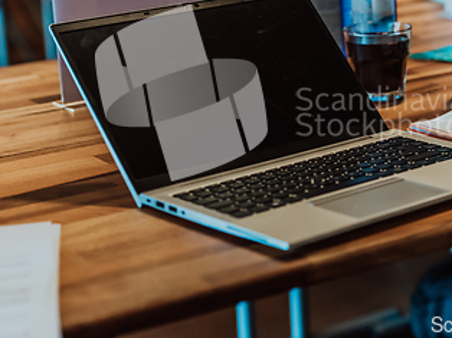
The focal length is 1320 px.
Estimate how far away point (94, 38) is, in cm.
122.9
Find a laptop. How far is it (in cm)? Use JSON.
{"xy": [258, 120], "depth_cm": 123.5}
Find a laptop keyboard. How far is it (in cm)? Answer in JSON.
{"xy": [318, 177], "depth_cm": 115.3}
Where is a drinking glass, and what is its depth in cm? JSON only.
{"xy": [380, 58], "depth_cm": 140.4}
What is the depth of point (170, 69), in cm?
124.8
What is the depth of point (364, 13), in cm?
155.0
